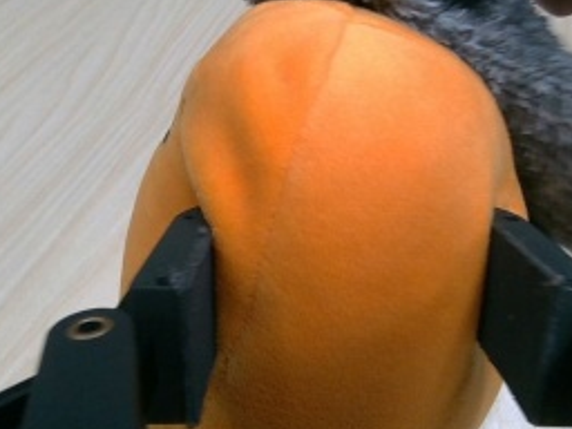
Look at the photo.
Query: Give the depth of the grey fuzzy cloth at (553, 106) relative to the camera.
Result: Somewhere near 4.9 inches.
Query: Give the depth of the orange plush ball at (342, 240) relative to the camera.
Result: Somewhere near 3.2 inches.
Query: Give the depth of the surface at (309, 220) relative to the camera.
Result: Somewhere near 3.2 inches.
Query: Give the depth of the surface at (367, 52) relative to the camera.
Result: Somewhere near 3.4 inches.
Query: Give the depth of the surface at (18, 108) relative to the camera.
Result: Somewhere near 12.3 inches.
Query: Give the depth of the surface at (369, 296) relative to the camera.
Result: Somewhere near 3.3 inches.
